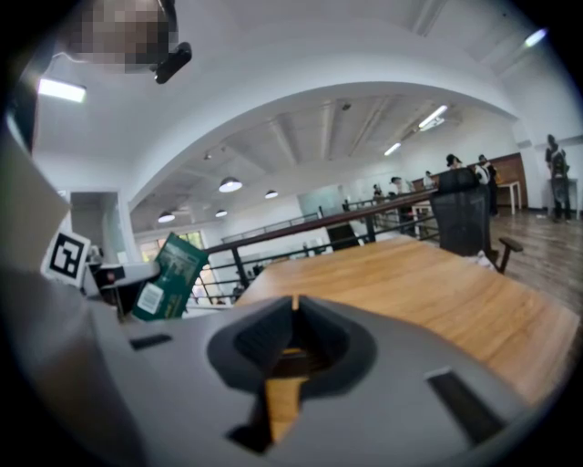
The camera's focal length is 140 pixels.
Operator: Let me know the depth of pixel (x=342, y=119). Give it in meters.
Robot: Approx. 3.413m
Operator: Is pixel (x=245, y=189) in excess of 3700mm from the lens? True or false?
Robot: True
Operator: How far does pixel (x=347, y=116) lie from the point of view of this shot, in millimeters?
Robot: Approx. 3238mm
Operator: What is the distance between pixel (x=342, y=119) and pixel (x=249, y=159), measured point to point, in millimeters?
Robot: Approx. 3397mm
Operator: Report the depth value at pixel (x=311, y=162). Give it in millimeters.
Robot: Approx. 5861mm
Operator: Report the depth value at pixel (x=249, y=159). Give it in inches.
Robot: Approx. 178.8in
